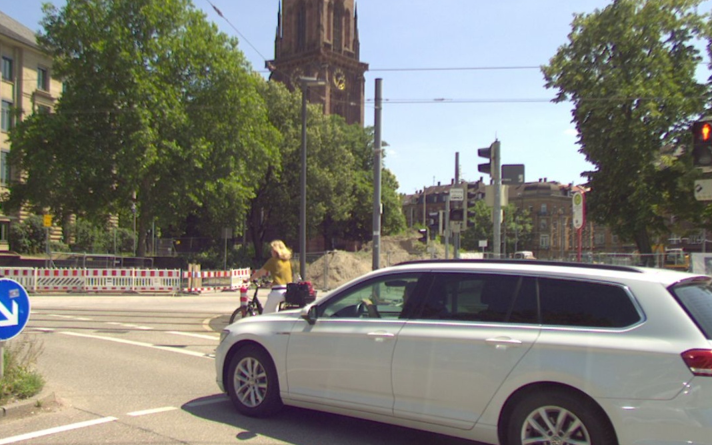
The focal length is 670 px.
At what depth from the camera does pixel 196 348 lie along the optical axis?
1107 cm

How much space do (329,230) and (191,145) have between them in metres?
39.4

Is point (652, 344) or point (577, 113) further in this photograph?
point (577, 113)

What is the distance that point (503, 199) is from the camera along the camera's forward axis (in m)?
11.9

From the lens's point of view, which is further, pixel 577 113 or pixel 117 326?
pixel 577 113

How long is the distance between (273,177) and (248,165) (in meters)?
1.91

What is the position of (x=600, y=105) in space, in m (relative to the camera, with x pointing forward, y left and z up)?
(43.14, -14.94, 7.02)

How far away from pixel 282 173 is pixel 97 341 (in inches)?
1573

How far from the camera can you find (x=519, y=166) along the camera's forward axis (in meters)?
11.9

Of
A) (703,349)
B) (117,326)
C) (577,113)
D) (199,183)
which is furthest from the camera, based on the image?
(577,113)

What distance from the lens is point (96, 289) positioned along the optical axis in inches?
1110

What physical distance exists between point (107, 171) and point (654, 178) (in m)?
35.8

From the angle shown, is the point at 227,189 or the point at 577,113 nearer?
the point at 227,189

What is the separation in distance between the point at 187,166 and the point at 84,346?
108 ft

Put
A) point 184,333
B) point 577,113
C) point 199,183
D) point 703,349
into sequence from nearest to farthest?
1. point 703,349
2. point 184,333
3. point 199,183
4. point 577,113

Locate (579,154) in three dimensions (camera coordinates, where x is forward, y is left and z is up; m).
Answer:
(48.41, -15.38, 4.56)

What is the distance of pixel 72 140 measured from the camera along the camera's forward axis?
40.1m

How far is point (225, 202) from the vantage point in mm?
46104

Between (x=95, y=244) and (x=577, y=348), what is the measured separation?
62819 mm

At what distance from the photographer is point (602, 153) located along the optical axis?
45400 mm

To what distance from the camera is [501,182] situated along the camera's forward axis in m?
11.8

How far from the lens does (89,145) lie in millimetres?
40792

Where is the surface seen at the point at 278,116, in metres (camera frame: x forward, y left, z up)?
(52.75, 6.25, 8.15)
